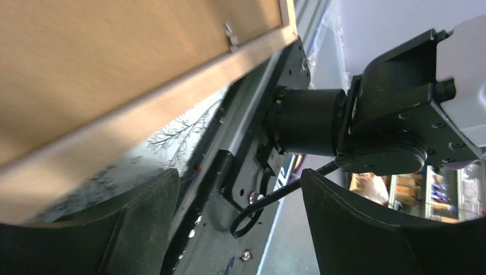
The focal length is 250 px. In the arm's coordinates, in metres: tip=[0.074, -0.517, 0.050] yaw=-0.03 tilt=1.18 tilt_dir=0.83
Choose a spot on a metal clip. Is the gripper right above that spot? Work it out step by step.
Metal clip: at (228, 31)
Spot straight below the gripper: (191, 163)
Gap right in the image ≈ 0.031 m
Gap up in the image ≈ 0.095 m
Image right, in the arm's axes = (cos(yaw), sin(yaw)) = (cos(-0.03), sin(-0.03)) = (1.000, -0.030)
Image up, in the arm's axes = (-sin(yaw), cos(yaw)) = (0.030, 1.000)
Move = gap right × image right + gap up × image up = 0.031 × (1.000, -0.030) + 0.095 × (0.030, 1.000) = (0.034, 0.094) m
Goal = tip + move = (0.074, -0.517) + (0.034, 0.094) = (0.108, -0.423) m
Distance to move = √(0.034² + 0.094²) = 0.100 m
Lined up (within 0.02 m)? 0.100 ≥ 0.02, so no
